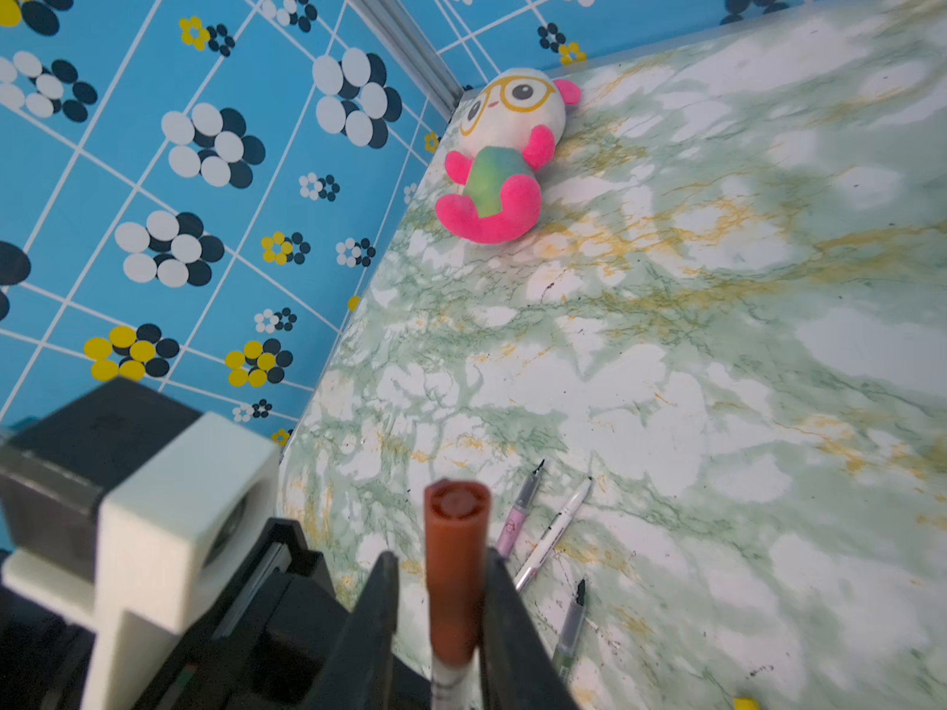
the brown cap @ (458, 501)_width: 11 mm
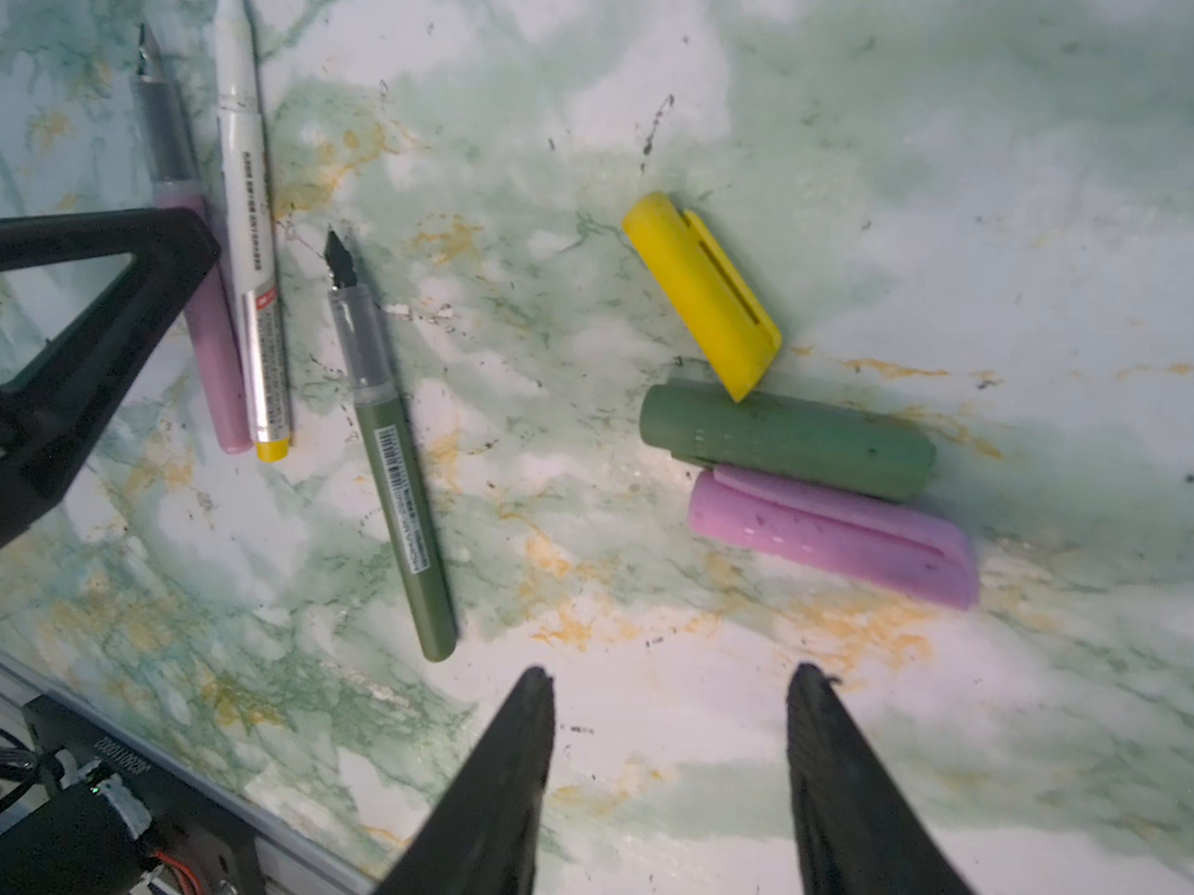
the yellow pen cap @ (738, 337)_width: 14 mm
